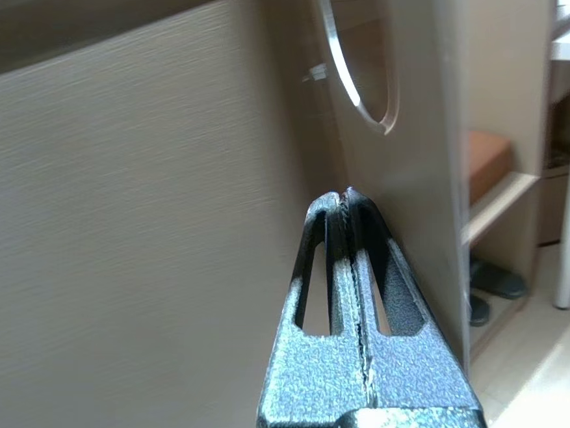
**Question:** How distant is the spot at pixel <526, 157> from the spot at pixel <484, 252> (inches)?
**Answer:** 13.2 in

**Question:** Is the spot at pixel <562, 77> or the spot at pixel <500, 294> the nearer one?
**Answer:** the spot at pixel <562, 77>

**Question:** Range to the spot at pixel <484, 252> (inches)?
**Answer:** 45.9 in

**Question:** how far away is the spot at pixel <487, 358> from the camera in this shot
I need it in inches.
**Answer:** 42.0 in

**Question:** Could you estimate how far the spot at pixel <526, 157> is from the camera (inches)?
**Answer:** 36.4 in

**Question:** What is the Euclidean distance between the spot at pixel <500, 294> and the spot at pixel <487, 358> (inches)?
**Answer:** 6.7 in

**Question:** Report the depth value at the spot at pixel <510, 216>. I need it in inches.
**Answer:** 40.7 in

